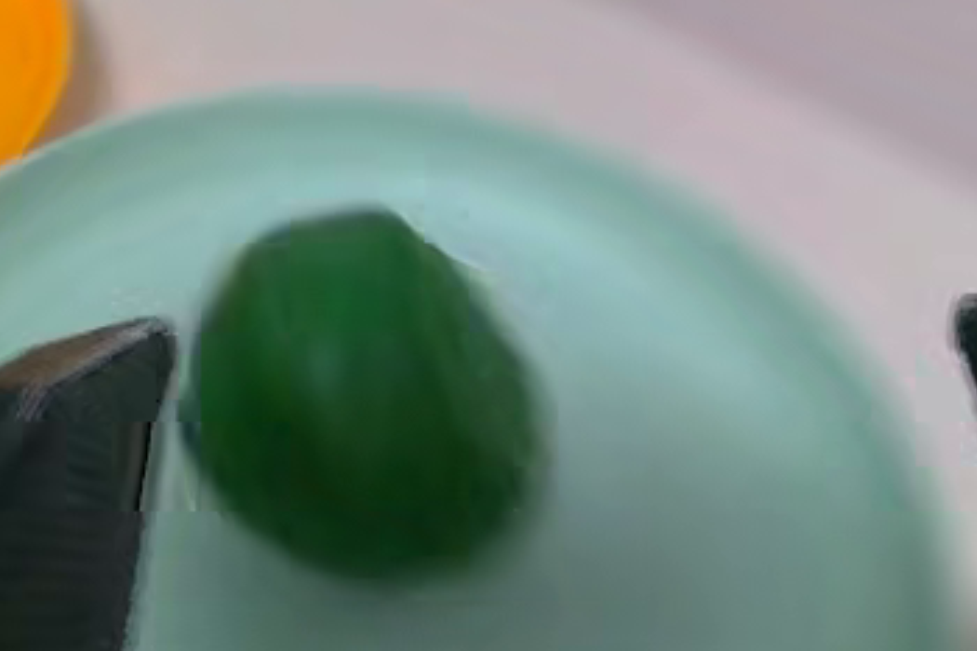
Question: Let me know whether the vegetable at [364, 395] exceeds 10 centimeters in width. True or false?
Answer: false

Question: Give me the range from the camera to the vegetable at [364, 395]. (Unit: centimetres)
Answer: 15.3 centimeters

